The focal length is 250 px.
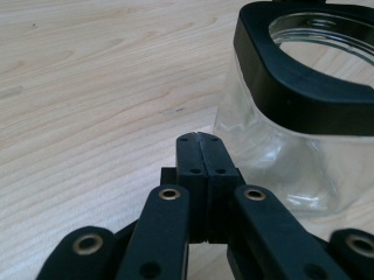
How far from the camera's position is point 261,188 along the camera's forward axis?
0.078 metres

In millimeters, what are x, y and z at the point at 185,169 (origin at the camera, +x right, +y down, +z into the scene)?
(-1, 10, 85)

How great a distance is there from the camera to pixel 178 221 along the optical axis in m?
0.062

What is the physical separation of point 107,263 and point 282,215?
0.044 metres

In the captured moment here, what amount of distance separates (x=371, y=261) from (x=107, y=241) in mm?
55

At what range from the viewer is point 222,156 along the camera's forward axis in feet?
0.313

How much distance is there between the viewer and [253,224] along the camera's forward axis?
0.062 meters

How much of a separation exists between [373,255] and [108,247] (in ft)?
0.184

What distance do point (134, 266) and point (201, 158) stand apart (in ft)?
0.174

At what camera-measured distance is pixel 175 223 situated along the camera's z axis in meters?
0.062

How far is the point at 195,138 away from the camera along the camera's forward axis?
12.9 centimetres

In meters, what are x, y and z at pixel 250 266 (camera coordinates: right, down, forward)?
(0.016, 0.033, 0.066)

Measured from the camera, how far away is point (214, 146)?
0.110m

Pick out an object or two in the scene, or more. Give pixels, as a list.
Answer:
- jar (298, 158)

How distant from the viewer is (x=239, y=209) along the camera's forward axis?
0.232ft
